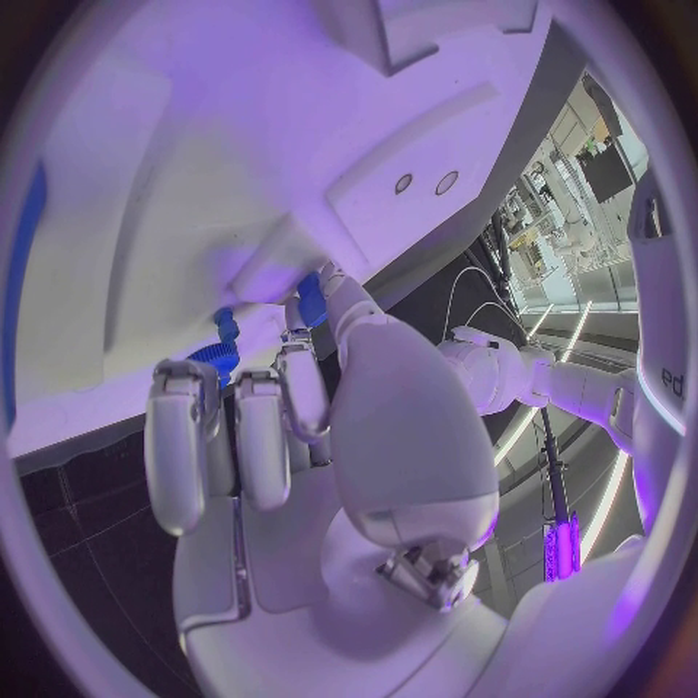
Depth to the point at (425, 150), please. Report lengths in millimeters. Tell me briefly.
Along the camera's viewing axis, the point at (425, 150) is 77 millimeters out.
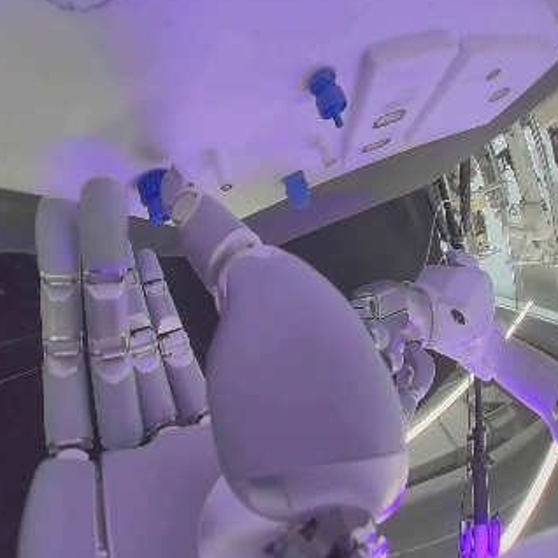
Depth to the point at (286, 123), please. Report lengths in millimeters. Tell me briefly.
Along the camera's viewing axis, the point at (286, 123) is 129 millimeters out.
